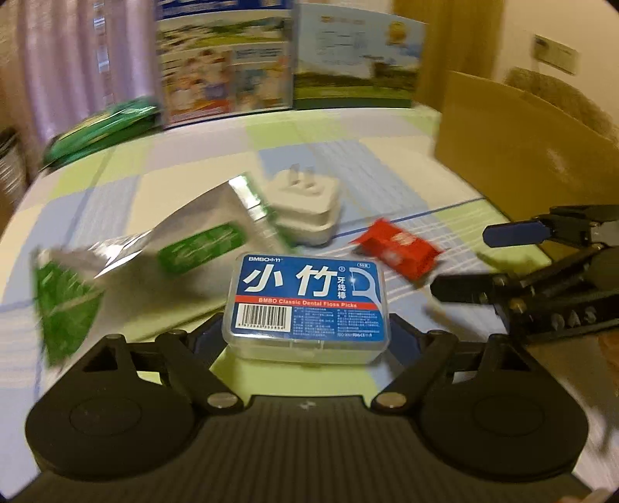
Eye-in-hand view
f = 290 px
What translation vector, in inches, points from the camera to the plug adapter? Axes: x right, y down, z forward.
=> (-0.1, -1.4, 8.7)
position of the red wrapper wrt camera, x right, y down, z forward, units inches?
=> (2.7, 0.1, 7.6)
